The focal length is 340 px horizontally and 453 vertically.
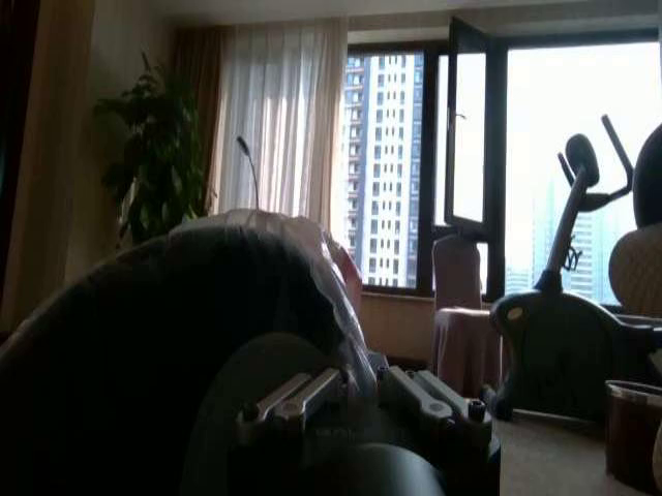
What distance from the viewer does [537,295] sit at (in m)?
1.903

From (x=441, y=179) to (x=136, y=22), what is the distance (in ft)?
9.195

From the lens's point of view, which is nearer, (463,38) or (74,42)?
(74,42)

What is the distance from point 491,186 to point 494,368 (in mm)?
1295

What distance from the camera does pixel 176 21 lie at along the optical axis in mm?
3199

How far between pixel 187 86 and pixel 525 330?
261.9 centimetres

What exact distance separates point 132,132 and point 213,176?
2.273ft

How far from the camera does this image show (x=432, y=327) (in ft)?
8.988

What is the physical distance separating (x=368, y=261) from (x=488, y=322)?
1164mm

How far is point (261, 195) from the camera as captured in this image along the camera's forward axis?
10.225 ft

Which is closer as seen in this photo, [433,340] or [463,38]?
[433,340]

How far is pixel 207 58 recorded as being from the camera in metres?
3.248

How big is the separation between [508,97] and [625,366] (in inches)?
77.75

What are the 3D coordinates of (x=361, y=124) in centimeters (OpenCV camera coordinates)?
(26.9, -93.7, 319.3)

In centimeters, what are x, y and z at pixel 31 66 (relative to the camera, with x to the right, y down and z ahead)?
(-211.9, -100.0, 235.9)

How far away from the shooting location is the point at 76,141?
2.345 meters

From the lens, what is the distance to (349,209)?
10.294ft

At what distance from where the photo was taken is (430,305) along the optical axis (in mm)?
2800

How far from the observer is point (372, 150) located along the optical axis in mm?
3157

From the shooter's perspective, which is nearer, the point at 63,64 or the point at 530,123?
the point at 63,64

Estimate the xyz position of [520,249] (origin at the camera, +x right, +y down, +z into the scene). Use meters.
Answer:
(1.612, -0.041, 2.873)
